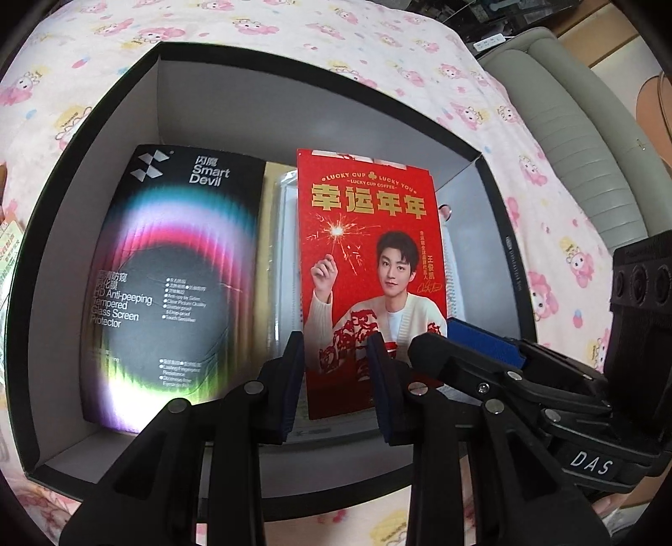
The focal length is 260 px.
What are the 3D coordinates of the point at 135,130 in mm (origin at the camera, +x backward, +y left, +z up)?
(-113, 133, 96)

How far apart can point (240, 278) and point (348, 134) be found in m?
0.146

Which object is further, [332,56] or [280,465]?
[332,56]

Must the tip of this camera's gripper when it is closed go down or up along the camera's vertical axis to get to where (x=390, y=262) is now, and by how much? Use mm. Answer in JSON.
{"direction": "up", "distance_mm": 41}

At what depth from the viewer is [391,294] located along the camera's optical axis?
0.133m

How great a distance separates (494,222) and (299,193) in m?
0.180

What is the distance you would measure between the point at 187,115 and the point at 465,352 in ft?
0.780

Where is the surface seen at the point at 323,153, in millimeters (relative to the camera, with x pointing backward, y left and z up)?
(-129, 6, 65)

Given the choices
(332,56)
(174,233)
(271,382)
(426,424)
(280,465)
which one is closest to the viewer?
(426,424)

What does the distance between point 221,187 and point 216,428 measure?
0.140m

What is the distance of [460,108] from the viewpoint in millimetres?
436

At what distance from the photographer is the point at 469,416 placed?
65 millimetres

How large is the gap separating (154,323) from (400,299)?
132mm

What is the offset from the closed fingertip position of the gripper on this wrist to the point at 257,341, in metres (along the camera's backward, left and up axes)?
(-0.006, 0.043, -0.003)

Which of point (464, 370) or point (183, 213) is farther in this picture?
point (183, 213)

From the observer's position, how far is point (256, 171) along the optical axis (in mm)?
164

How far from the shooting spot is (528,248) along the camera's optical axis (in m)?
0.346

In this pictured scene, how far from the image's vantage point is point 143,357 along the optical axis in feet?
0.332

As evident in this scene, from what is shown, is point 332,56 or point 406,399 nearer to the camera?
point 406,399

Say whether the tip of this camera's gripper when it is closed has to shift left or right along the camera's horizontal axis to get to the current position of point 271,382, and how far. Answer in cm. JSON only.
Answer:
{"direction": "left", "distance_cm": 2.1}

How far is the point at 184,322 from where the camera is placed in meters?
0.118

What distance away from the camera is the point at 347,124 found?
0.600 ft

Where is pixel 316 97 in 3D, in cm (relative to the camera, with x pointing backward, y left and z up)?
(-15.7, 1.3, 12.9)

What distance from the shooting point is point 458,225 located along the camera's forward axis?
0.241 meters

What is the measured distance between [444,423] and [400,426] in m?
0.013

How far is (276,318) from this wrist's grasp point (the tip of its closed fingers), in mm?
37

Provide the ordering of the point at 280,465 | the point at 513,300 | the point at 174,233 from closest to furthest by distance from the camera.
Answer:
the point at 280,465 → the point at 174,233 → the point at 513,300
